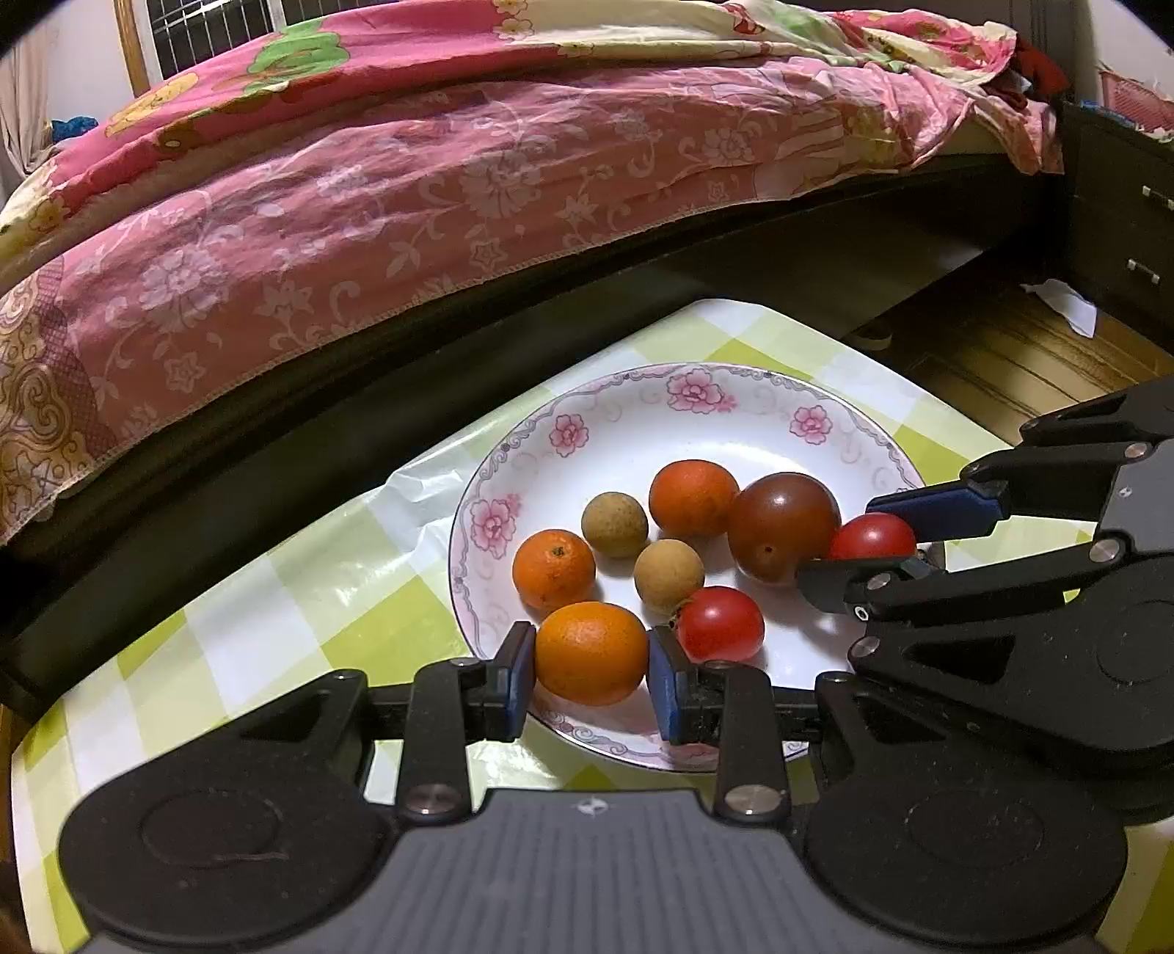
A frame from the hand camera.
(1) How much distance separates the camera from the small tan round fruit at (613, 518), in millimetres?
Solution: About 202 millimetres
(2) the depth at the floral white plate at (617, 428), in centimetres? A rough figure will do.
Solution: About 25 centimetres
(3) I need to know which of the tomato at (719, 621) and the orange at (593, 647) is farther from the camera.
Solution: The tomato
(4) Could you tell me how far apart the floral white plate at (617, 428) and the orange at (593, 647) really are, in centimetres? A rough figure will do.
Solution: About 13 centimetres
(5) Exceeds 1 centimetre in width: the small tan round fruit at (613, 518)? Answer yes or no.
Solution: Yes
